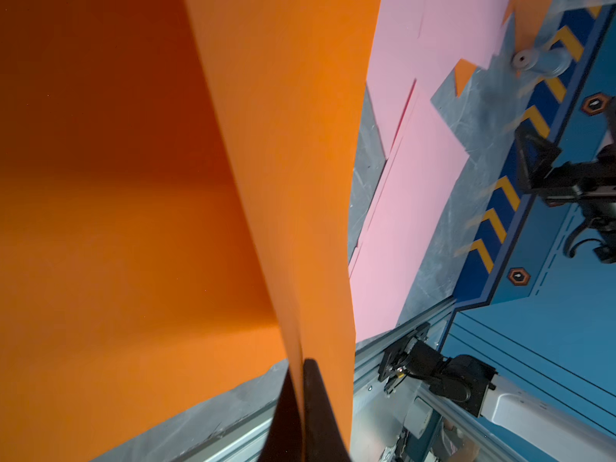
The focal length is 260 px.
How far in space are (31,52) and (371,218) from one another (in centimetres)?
25.8

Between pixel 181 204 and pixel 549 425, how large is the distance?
0.56 metres

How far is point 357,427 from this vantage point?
0.51 metres

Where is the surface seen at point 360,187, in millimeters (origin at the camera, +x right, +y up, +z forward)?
(51, 39, 250)

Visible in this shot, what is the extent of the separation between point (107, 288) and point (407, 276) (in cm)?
39.5

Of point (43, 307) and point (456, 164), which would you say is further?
point (456, 164)

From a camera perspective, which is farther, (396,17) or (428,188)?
(428,188)

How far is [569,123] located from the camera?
60.3 cm

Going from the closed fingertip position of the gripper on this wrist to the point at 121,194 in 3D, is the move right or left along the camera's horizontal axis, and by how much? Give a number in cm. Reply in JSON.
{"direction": "left", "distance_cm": 8.5}

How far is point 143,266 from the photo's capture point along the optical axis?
0.14 m

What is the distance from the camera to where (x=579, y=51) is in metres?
0.59

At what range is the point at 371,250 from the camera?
1.004ft

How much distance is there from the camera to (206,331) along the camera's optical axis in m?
0.18

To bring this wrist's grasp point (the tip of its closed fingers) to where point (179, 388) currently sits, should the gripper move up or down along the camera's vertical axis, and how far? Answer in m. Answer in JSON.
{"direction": "down", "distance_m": 0.054}

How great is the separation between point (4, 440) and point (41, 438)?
0.01 metres

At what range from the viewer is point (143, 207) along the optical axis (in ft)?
0.41

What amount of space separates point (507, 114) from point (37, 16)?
0.65 m

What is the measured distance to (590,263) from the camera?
22.98 inches

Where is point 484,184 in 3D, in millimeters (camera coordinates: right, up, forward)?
(380, 93, 563)

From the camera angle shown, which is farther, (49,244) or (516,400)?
(516,400)

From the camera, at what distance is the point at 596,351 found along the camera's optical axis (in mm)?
579

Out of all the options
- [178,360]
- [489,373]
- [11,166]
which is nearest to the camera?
[11,166]

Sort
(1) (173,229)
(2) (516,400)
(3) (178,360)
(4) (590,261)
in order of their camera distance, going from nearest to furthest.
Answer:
(1) (173,229)
(3) (178,360)
(2) (516,400)
(4) (590,261)

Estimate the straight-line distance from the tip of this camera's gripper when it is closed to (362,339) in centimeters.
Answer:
31.1

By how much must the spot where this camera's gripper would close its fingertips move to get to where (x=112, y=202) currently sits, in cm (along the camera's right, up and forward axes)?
(-8.9, 6.1, 2.1)

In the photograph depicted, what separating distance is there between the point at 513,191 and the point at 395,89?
631 millimetres

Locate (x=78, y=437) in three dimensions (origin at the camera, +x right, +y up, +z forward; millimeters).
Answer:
(-126, -106, 142)
